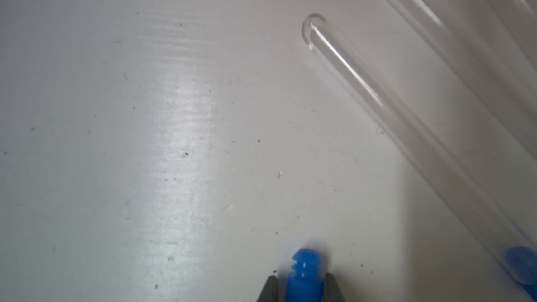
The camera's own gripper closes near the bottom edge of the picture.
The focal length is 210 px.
The separation between the fingertips and the test tube located at column 529, row 262 measures 11 centimetres.
The gap between the jaw tips and the blue stopper located at column 305, row 280 is about 1 centimetre.
